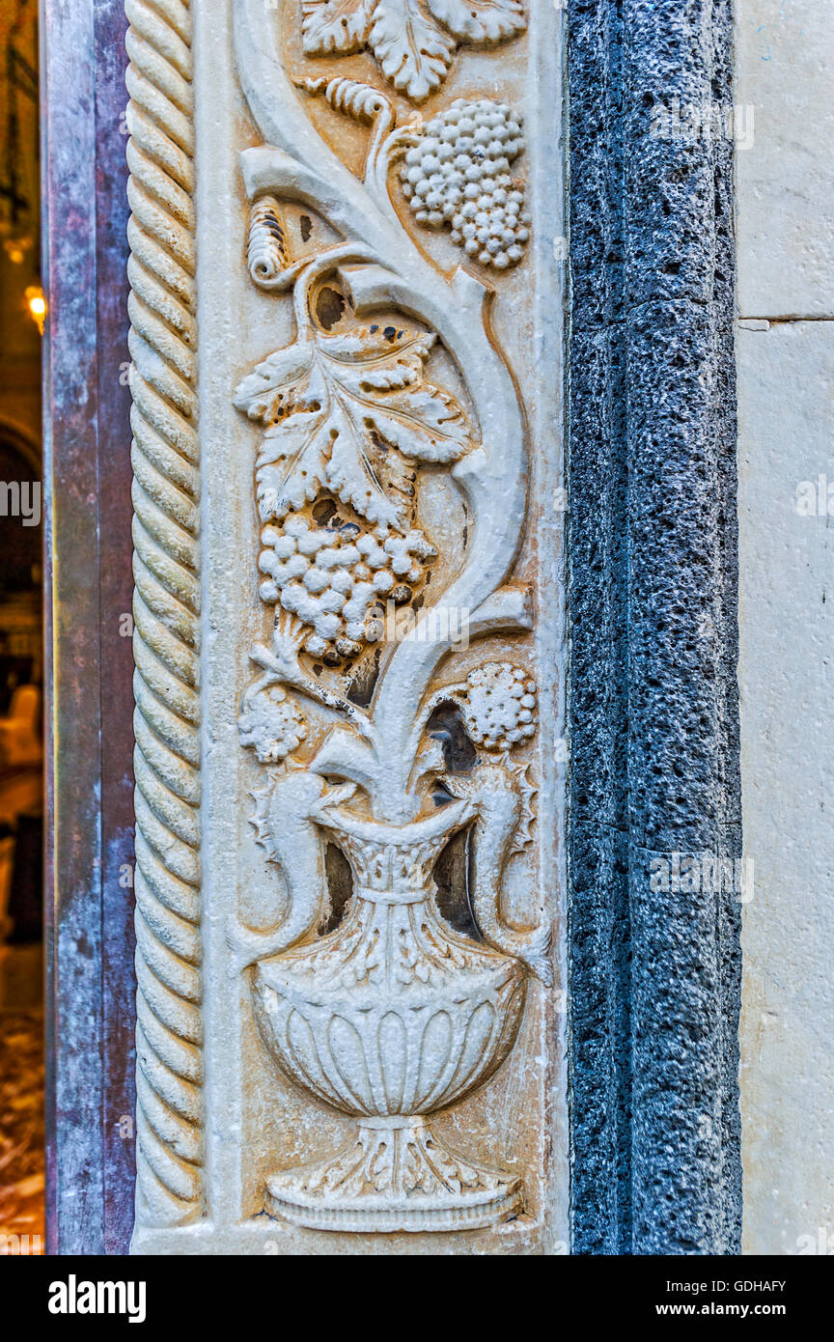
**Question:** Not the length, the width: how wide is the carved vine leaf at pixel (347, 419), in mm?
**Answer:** 130 millimeters, roughly.

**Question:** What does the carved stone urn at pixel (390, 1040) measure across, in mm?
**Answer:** Somewhere near 159 millimeters.

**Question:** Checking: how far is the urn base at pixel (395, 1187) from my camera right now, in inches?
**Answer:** Around 24.9 inches.

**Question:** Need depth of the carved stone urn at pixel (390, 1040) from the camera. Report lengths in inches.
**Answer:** 24.7 inches from the camera.

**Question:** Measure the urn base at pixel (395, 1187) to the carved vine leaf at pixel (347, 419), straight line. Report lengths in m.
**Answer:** My estimate is 0.499 meters.

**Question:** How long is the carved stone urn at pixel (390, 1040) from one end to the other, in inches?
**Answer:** I'd say 10.3 inches.

